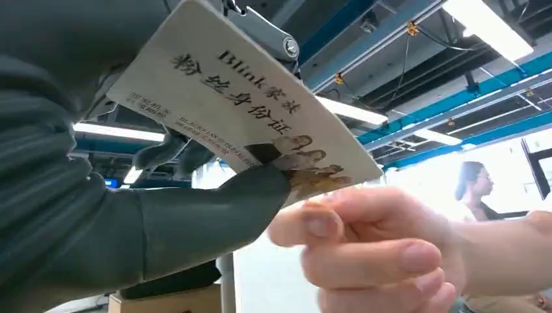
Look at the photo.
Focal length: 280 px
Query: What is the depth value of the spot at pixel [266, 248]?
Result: Somewhere near 37.9 centimetres.
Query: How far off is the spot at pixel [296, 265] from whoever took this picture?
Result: The spot at pixel [296, 265] sits about 39.4 centimetres away.
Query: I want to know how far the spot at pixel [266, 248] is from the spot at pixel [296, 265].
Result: That's roughly 5.2 centimetres.
